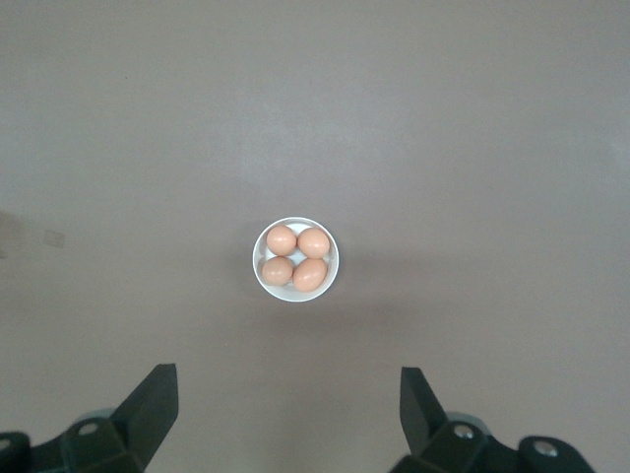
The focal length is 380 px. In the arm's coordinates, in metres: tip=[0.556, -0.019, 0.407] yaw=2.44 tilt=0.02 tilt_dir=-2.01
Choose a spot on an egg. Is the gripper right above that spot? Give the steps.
Egg: pixel (309, 275)
Going straight down, the gripper lands at: (308, 255)
Error right in the picture: about 0.001 m
Error up in the picture: about -0.028 m
Picture right, in the arm's axes = (cos(yaw), sin(yaw)) = (cos(2.44), sin(2.44)) = (-0.764, 0.645)
Picture up, in the arm's axes = (-sin(yaw), cos(yaw)) = (-0.645, -0.764)
Move = error right * picture right + error up * picture up = 0.001 * (-0.764, 0.645) + (-0.028) * (-0.645, -0.764) = (0.017, 0.022) m
Goal = tip + move = (0.556, -0.019) + (0.017, 0.022) = (0.573, 0.003) m
Length of the move = sqrt(0.017^2 + 0.022^2) = 0.028 m
Lined up (within 0.02 m)? 0.028 >= 0.02, so no
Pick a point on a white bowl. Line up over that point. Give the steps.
White bowl: pixel (287, 293)
Going straight down, the gripper lands at: (308, 255)
Error right in the picture: about -0.029 m
Error up in the picture: about -0.054 m
Picture right, in the arm's axes = (cos(yaw), sin(yaw)) = (cos(2.44), sin(2.44)) = (-0.764, 0.645)
Picture up, in the arm's axes = (-sin(yaw), cos(yaw)) = (-0.645, -0.764)
Move = error right * picture right + error up * picture up = -0.029 * (-0.764, 0.645) + (-0.054) * (-0.645, -0.764) = (0.057, 0.023) m
Goal = tip + move = (0.556, -0.019) + (0.057, 0.023) = (0.613, 0.004) m
Length of the move = sqrt(0.057^2 + 0.023^2) = 0.061 m
Lined up already (within 0.02 m)? 0.061 >= 0.02, so no
